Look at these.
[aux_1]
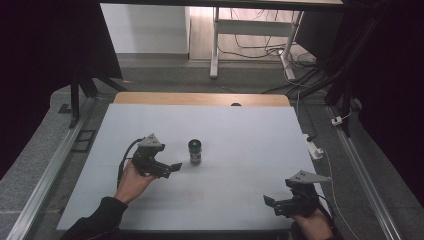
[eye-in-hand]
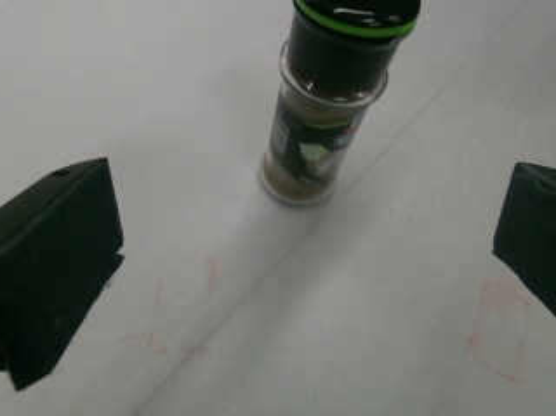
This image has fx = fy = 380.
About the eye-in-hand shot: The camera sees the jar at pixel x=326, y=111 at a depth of 140 mm.
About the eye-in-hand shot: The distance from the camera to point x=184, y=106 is 224 mm.
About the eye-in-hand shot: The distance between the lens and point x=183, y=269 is 173 mm.
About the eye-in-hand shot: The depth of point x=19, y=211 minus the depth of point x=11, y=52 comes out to -162 mm.
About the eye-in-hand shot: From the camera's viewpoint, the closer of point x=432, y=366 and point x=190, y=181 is point x=432, y=366.
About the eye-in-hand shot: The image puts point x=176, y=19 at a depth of 263 mm.
